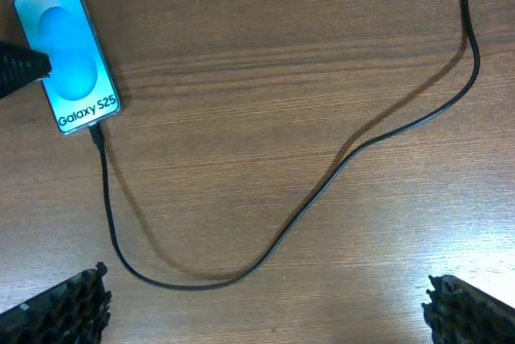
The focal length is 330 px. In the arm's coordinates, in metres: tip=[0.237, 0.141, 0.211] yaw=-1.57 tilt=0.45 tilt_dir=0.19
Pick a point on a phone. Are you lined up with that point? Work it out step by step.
Phone: pixel (50, 6)
Where the gripper would land: (288, 208)
Error right in the image: about -0.237 m
Error up in the image: about 0.198 m
Image right, in the arm's axes = (cos(yaw), sin(yaw)) = (cos(-1.57), sin(-1.57)) = (0.001, -1.000)
Image up, in the arm's axes = (-sin(yaw), cos(yaw)) = (1.000, 0.001)
Move = error right * image right + error up * image up = -0.237 * (0.001, -1.000) + 0.198 * (1.000, 0.001) = (0.198, 0.237) m
New position = tip + move = (0.237, 0.141) + (0.198, 0.237) = (0.435, 0.378) m
Length of the move = sqrt(0.198^2 + 0.237^2) = 0.309 m
Lined up (within 0.02 m)? 0.309 >= 0.02, so no
